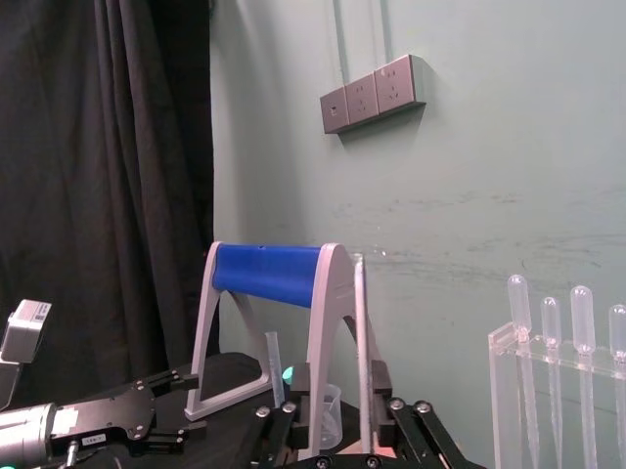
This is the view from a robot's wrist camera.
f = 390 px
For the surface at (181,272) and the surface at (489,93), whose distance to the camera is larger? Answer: the surface at (181,272)
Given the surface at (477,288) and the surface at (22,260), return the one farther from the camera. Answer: the surface at (22,260)
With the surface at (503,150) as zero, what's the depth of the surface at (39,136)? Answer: 17 inches
